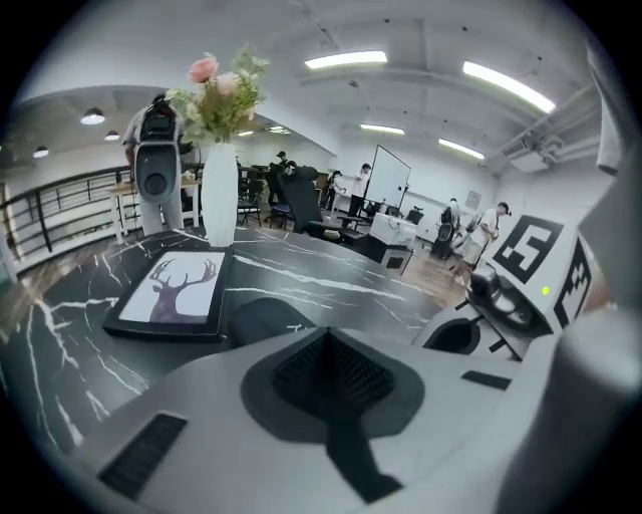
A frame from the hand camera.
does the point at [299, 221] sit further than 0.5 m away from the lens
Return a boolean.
True
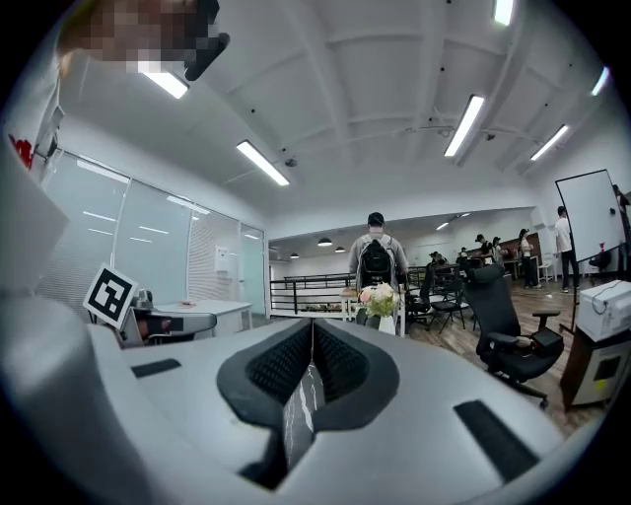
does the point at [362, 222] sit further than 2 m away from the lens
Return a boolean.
True
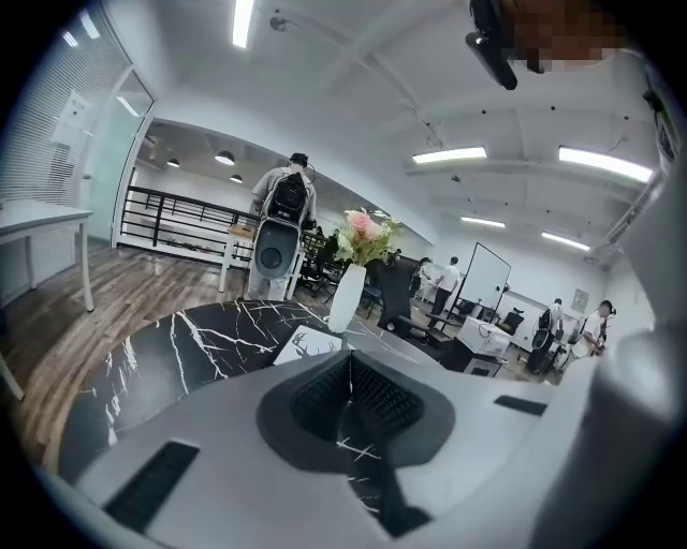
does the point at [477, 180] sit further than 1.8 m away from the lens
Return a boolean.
True
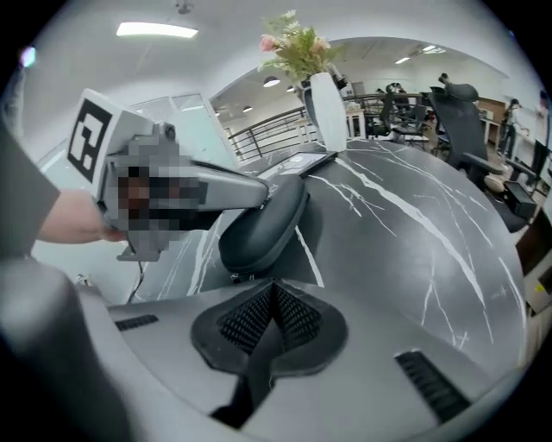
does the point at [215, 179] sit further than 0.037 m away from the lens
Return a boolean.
True
